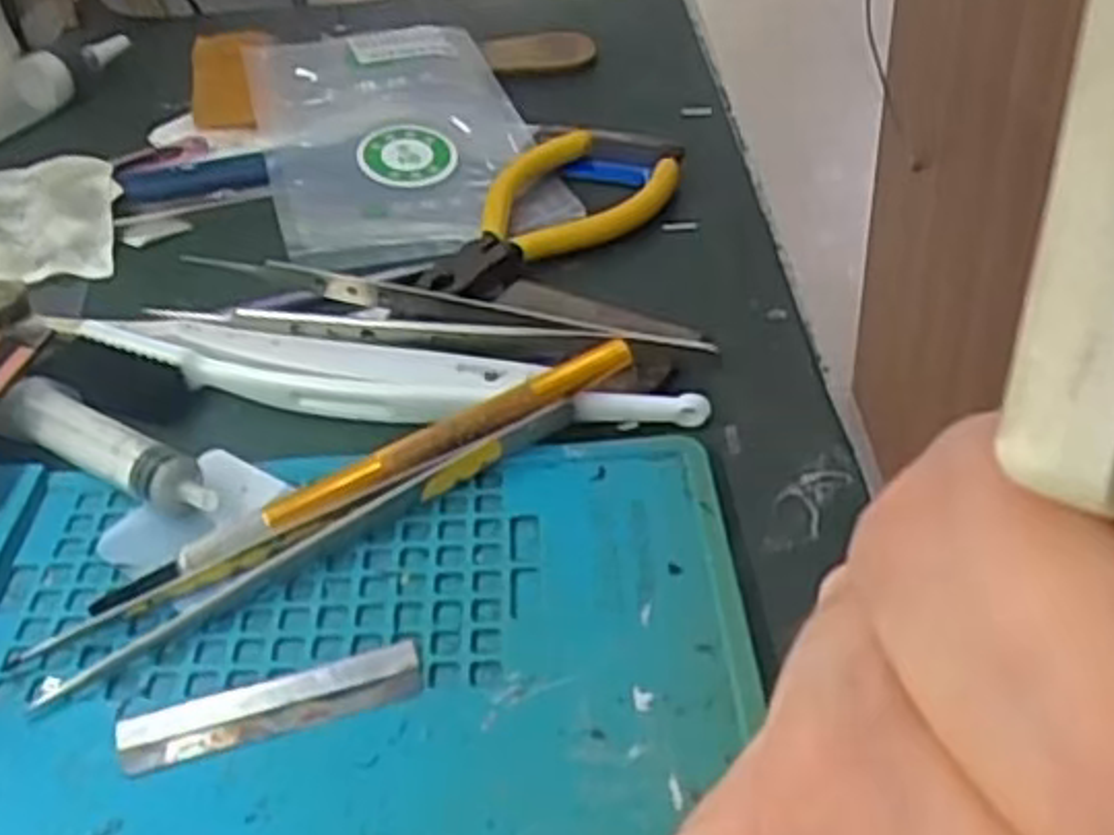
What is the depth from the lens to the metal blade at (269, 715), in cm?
22.1
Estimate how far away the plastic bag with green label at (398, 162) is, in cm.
42.4
